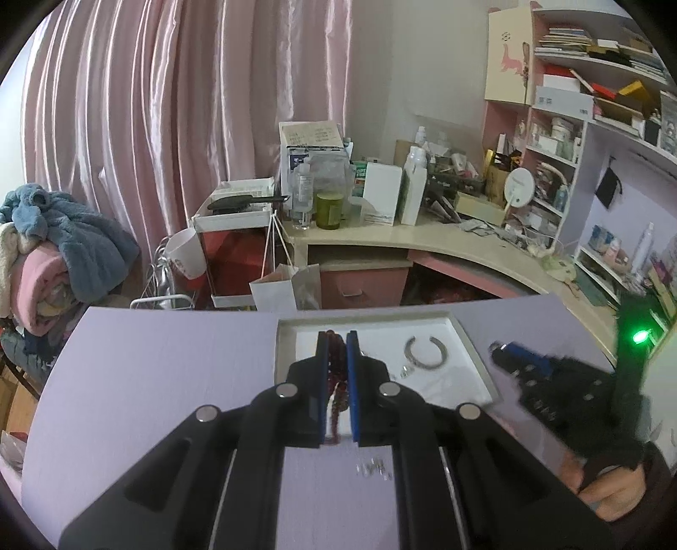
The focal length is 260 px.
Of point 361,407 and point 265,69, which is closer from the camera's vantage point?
point 361,407

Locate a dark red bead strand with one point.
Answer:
[337,383]

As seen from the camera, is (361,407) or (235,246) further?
(235,246)

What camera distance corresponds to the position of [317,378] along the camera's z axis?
8.7 centimetres

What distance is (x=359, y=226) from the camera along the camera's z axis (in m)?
0.792

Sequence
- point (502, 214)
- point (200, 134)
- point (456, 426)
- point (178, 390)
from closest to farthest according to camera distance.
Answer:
1. point (456, 426)
2. point (178, 390)
3. point (200, 134)
4. point (502, 214)

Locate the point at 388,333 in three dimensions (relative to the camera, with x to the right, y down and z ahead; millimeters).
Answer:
(84, 94, 414)

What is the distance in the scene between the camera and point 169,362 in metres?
0.322

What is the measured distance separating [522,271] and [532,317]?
0.265 meters

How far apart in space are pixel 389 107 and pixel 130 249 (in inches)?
48.80

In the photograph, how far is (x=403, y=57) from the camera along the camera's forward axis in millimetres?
756

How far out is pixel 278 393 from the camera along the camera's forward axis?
0.252ft

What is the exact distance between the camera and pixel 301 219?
710 millimetres

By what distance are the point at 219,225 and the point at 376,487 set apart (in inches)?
24.41

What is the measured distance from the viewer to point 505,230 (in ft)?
2.844

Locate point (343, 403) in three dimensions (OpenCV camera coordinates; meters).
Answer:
(0.003, 0.065, 0.122)

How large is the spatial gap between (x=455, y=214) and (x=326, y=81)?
70.5 centimetres

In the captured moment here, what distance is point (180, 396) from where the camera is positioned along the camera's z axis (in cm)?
28.2
